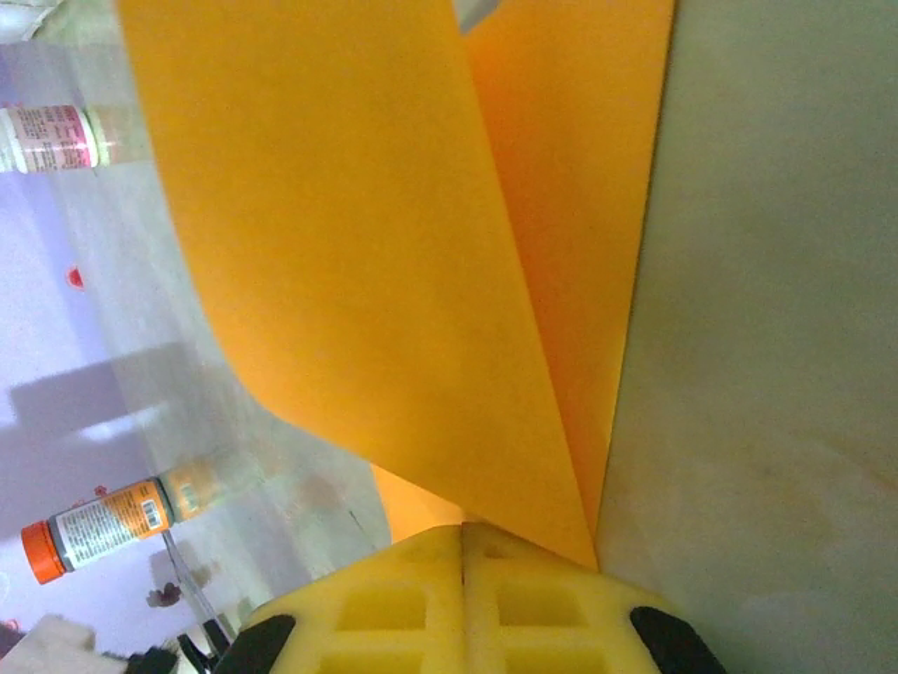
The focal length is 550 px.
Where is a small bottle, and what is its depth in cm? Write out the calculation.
Location: (89, 532)
Endpoints: (87, 504), (108, 554)
Span in pixels = sqrt((108 - 87)^2 + (554 - 504)^2) = 54 px
True span ≈ 4.9 cm
Distance from the camera = focal length * true span / span in pixels = 550 * 4.9 / 54 = 49.9 cm
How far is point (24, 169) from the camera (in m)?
0.253
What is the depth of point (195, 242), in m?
0.069
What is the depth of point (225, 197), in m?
0.066
